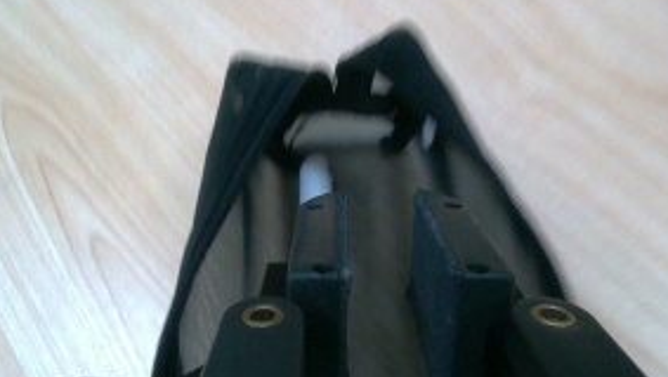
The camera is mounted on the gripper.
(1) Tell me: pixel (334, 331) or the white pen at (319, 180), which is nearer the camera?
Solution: pixel (334, 331)
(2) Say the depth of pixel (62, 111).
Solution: roughly 23.5 cm
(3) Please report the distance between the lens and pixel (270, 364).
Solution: roughly 6.2 cm
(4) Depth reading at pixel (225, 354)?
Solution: roughly 6.3 cm
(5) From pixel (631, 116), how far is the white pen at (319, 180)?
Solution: roughly 13.2 cm
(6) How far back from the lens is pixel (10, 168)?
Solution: roughly 22.3 cm
